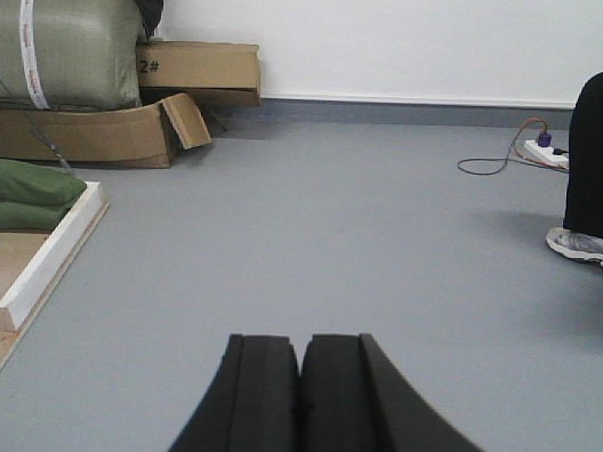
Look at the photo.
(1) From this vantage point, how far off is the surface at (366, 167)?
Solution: 231.8 centimeters
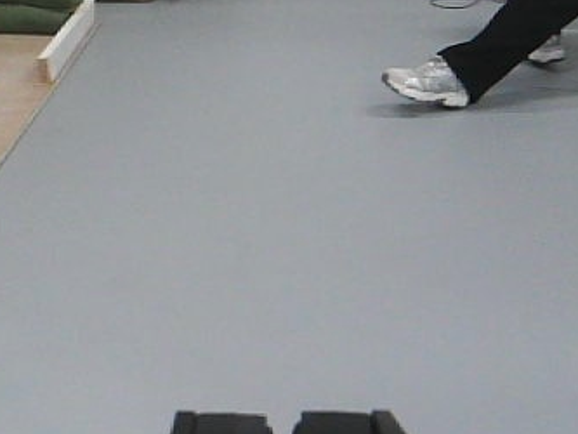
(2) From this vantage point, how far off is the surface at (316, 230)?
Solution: 195.4 centimeters
